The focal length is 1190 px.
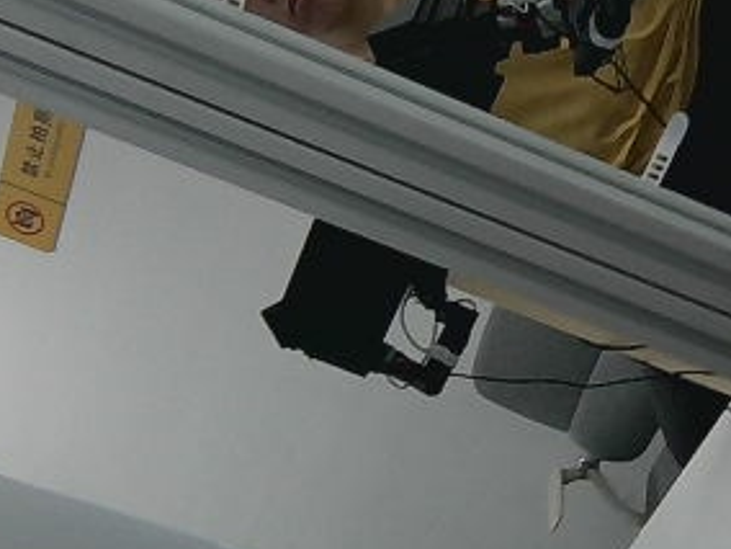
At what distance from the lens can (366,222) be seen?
49.7 cm

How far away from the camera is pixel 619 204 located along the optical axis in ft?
1.55

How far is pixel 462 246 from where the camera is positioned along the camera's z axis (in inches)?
19.54

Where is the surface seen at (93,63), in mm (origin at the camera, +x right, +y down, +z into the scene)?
(-103, -81, 482)

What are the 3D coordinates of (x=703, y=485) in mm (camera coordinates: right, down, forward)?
(405, 255, 1389)

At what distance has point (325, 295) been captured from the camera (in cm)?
130.4

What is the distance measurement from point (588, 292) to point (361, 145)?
0.371 feet

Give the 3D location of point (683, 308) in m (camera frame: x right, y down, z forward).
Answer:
(0.134, 0.014, 0.493)

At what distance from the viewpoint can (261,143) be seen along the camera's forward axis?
0.49 m

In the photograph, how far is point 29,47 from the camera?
1.579 feet

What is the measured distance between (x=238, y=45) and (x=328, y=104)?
1.59 inches

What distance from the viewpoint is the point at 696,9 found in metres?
1.52

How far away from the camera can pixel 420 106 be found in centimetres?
47.9

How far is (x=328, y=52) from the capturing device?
1.572 feet
